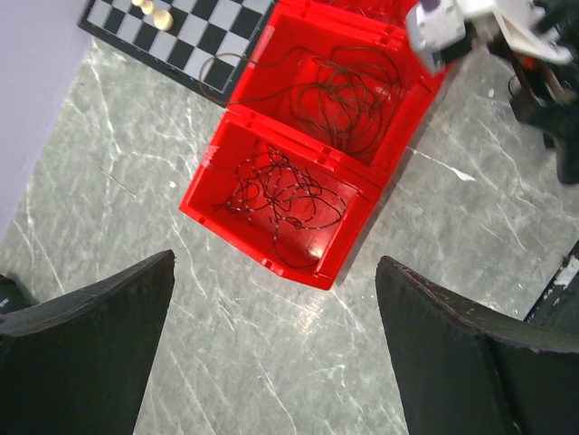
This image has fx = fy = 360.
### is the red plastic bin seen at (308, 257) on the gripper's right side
yes

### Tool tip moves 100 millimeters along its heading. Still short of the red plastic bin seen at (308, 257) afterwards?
yes

